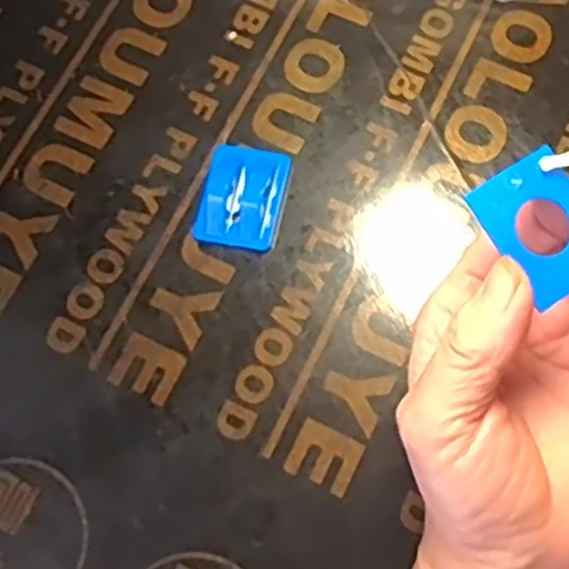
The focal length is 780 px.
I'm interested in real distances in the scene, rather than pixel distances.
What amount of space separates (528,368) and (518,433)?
0.031 metres

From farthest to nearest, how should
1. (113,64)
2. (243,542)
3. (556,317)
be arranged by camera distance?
(113,64) > (243,542) > (556,317)

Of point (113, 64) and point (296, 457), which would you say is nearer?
point (296, 457)

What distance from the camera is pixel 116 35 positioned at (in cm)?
37.8

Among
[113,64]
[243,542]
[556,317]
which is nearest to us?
[556,317]

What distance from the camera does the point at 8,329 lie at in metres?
0.358

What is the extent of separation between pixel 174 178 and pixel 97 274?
0.052 m

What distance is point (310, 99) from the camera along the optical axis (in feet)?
1.165

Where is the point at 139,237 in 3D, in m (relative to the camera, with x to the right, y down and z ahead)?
(-0.061, -0.022, 0.355)

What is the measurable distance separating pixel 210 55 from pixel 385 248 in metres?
0.125

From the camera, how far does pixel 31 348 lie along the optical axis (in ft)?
1.157

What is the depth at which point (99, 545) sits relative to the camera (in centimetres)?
32.9

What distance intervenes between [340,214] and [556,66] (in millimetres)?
122

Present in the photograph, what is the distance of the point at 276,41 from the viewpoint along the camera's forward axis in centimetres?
36.3

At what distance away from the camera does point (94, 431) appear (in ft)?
1.119

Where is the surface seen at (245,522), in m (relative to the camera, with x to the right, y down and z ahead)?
(-0.013, 0.092, 0.324)

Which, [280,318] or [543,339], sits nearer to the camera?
[543,339]

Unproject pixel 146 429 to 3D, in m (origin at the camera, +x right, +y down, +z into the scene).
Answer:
(-0.053, 0.057, 0.338)

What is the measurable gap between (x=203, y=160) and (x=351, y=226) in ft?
0.243

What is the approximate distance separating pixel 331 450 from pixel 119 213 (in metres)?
0.138

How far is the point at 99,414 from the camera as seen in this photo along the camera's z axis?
341 mm

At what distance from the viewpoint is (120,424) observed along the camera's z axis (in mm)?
339

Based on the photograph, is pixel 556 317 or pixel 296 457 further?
pixel 296 457
